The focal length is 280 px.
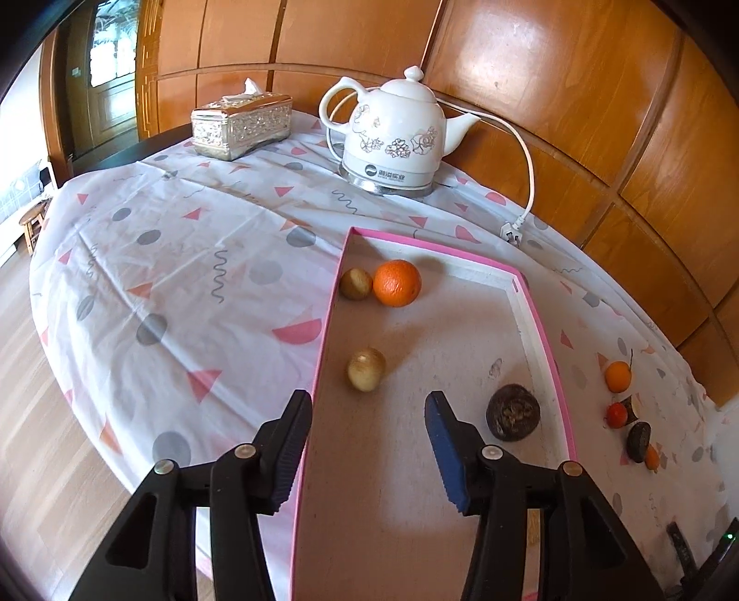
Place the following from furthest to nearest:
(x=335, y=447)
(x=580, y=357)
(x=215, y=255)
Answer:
(x=580, y=357)
(x=215, y=255)
(x=335, y=447)

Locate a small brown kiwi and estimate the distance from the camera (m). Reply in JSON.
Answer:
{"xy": [356, 283], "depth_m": 0.219}

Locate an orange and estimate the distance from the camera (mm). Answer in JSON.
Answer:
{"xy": [397, 283], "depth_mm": 213}

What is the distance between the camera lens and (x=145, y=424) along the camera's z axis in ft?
0.448

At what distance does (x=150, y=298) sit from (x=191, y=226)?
4.34 inches

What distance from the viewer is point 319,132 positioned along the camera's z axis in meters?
0.485

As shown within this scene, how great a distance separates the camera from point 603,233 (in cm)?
35.2

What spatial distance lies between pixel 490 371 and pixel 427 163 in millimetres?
290

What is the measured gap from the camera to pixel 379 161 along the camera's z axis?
0.337m

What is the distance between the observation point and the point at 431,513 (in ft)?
0.462

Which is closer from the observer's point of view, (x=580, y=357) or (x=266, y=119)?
(x=580, y=357)

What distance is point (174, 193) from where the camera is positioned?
0.981 ft

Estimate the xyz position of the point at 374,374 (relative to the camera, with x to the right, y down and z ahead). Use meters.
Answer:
(0.005, 0.032, 0.172)

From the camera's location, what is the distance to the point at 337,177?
14.88 inches

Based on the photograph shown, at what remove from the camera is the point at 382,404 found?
0.595 ft

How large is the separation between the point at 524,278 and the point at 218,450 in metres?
0.361

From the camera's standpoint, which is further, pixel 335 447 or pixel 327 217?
pixel 327 217

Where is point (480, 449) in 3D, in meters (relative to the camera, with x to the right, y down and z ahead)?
(0.035, 0.039, 0.076)
